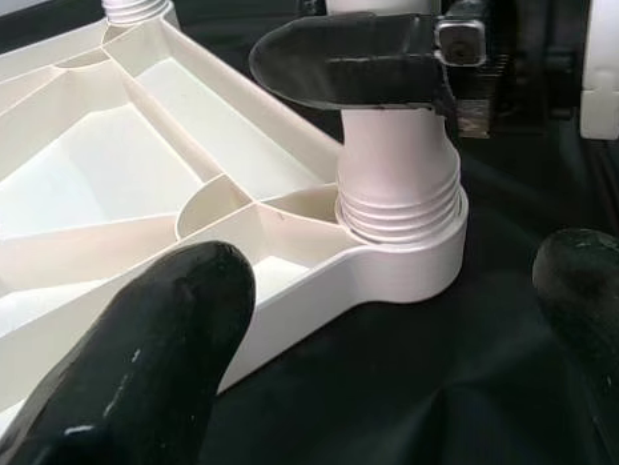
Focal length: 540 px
I want to know how far the spot at pixel (443, 420) is from the camera. Use centimeters. A rough figure will do. Digits only. 19
Which is nearest the camera out of the spot at pixel (376, 396) and the spot at pixel (594, 408)? spot at pixel (594, 408)
What depth would a depth sensor at the camera report for the spot at pixel (313, 405), in centimeters? A rough figure will do. Digits only. 20
